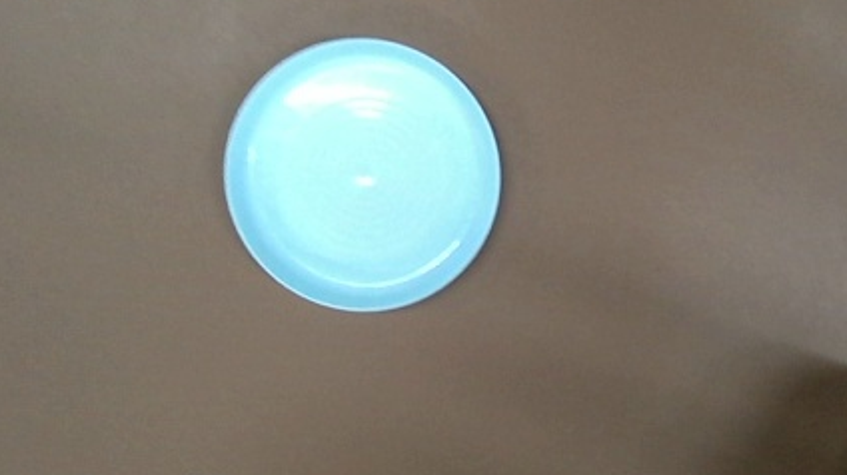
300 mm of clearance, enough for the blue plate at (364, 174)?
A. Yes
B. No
A. Yes
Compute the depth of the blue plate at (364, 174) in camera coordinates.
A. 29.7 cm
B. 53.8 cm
B. 53.8 cm
